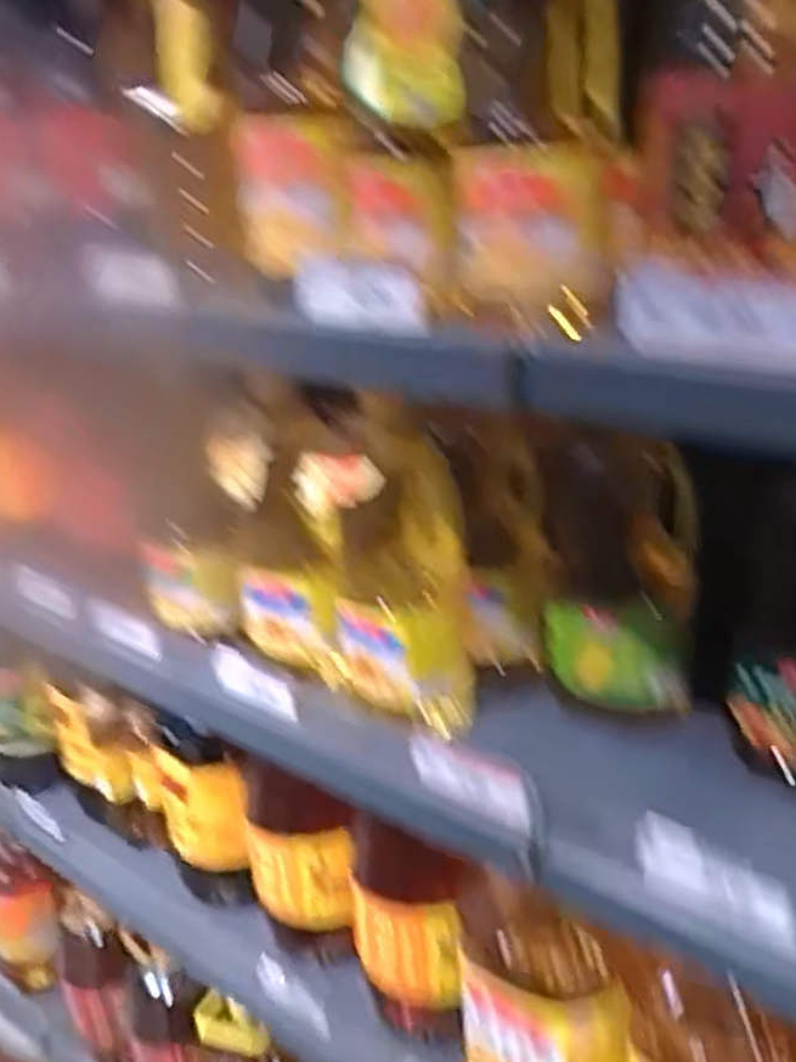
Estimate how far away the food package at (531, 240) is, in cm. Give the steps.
Endpoints: (531, 143), (531, 333)
Physical size ≈ 10.8 cm
Size in pixels = 333 - 143 = 190 px
Focal length ≈ 910 px
Depth = focal length × physical size / size in pixels = 910 × 10.8 / 190 = 51.7 cm
